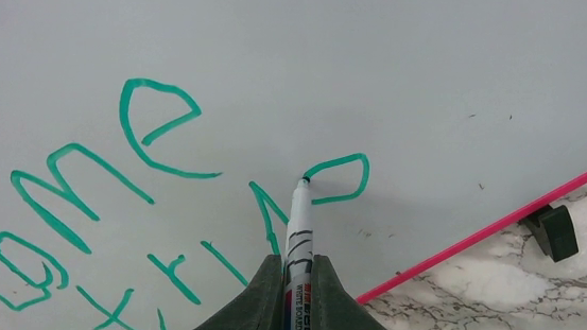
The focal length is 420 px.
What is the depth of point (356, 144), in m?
0.18
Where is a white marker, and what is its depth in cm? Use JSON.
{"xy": [299, 228], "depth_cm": 15.4}
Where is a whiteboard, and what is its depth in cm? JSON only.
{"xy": [160, 93], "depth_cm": 15.6}
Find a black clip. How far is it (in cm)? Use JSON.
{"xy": [552, 228], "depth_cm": 19.9}
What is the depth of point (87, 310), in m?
0.22
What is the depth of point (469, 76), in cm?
16.7
